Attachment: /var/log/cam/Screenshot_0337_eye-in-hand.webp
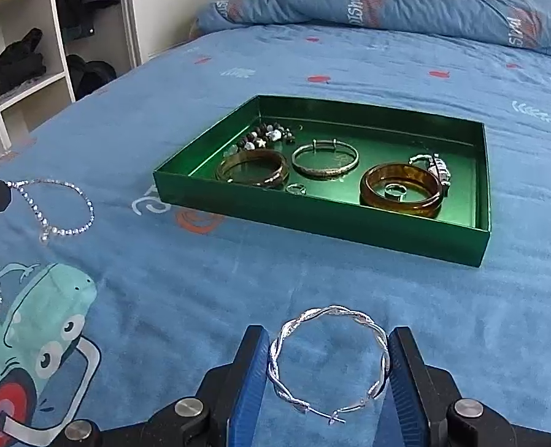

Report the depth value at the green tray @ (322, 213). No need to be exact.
Depth: 289 millimetres.
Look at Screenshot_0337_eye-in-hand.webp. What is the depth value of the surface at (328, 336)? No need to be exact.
Depth: 225 millimetres.
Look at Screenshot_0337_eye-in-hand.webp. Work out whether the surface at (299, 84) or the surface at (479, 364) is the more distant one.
Probably the surface at (299, 84).
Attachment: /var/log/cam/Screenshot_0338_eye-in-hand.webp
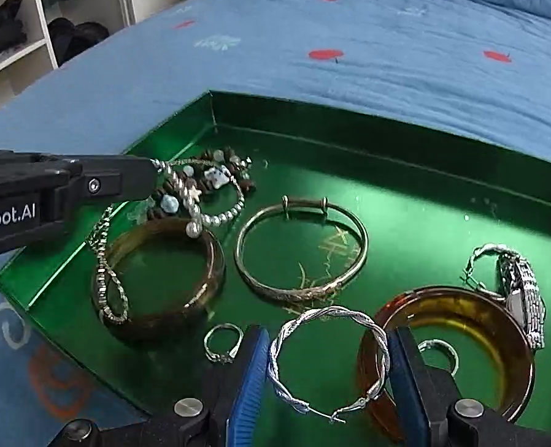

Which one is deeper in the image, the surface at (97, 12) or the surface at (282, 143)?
The surface at (97, 12) is farther.
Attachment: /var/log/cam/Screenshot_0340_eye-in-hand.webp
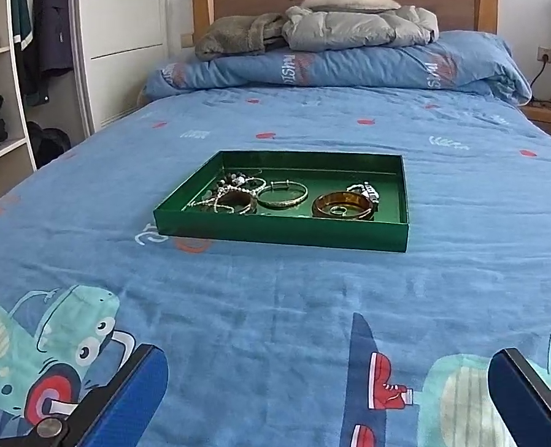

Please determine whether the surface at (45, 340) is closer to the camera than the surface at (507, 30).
yes
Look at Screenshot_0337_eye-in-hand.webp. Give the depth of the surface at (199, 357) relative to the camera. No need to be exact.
Roughly 228 millimetres.
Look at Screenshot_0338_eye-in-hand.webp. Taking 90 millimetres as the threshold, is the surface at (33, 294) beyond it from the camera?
yes
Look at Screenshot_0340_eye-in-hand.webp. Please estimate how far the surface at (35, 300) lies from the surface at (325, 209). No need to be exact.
The distance is about 377 millimetres.
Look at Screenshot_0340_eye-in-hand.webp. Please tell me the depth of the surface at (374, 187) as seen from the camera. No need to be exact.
530 millimetres.
